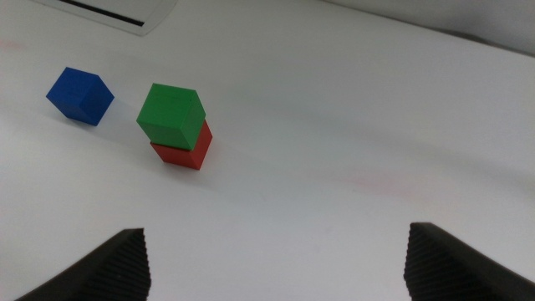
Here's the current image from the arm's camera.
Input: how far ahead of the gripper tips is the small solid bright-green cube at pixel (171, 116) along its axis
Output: About 28.3 centimetres.
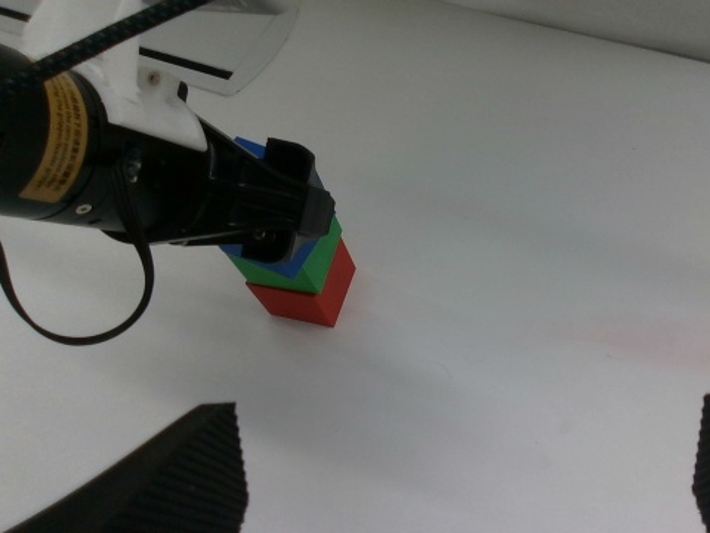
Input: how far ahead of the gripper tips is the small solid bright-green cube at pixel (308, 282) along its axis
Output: About 29.4 centimetres.
